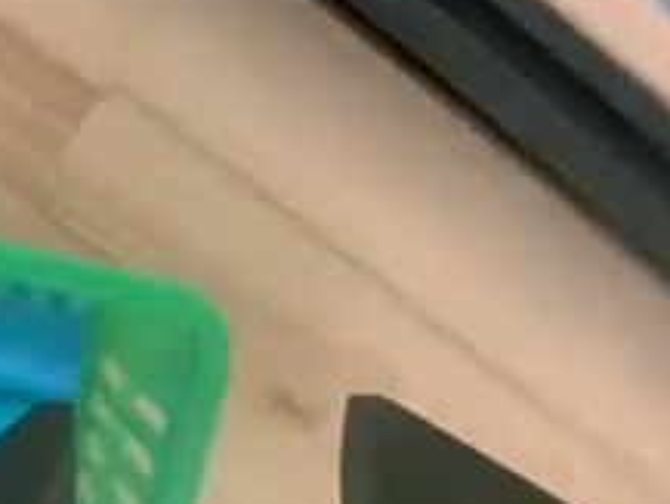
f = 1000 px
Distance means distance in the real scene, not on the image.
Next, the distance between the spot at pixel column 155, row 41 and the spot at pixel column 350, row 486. Estimated: 10.8 cm.
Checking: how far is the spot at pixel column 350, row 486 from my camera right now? I'd estimate 10.2 cm.
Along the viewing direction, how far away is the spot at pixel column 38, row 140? About 17.9 cm from the camera.
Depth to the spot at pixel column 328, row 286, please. It's about 19.6 cm away.
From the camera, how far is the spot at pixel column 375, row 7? Roughly 18.2 cm from the viewpoint.
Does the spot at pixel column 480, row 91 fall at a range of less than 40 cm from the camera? Yes.
